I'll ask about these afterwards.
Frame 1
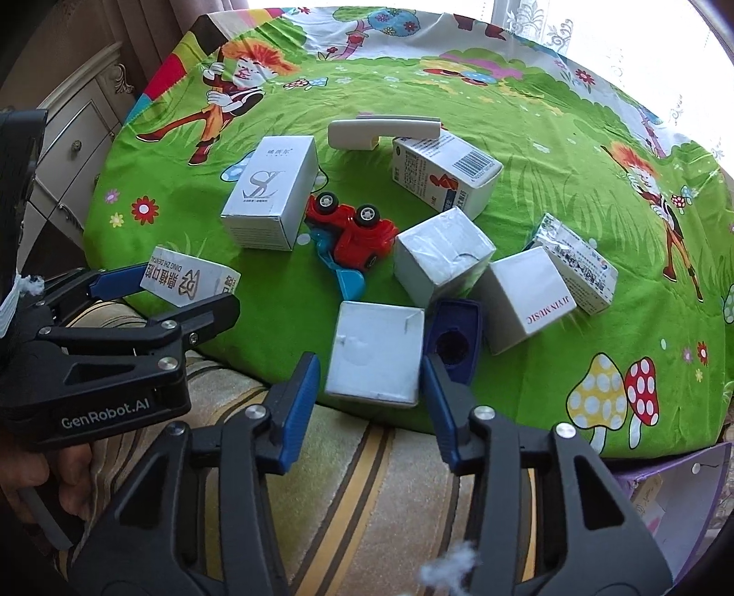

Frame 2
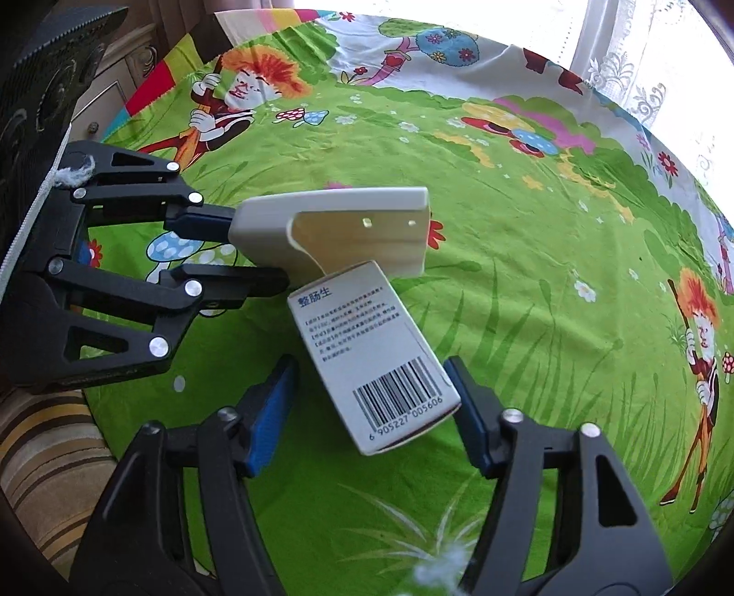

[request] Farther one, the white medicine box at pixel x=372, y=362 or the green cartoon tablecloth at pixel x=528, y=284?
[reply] green cartoon tablecloth
